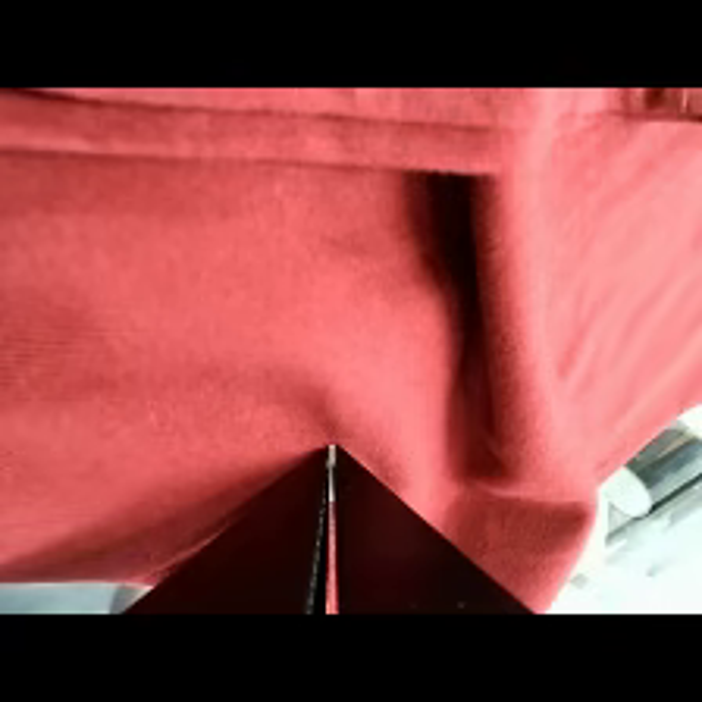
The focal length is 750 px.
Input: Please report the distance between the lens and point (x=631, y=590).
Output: 45.4 centimetres
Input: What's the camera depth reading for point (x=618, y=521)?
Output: 42.4 centimetres
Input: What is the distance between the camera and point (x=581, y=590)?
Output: 42.0 centimetres
